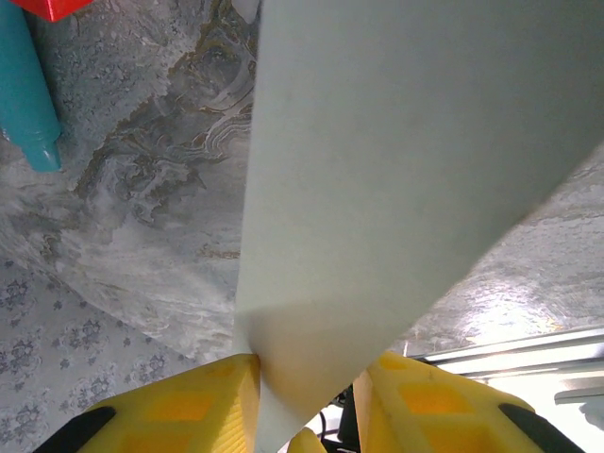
- TCP aim correction toward the teal tube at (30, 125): 6.7 inches left, then 1.3 inches up
- the teal tube z-depth: 8.9 inches
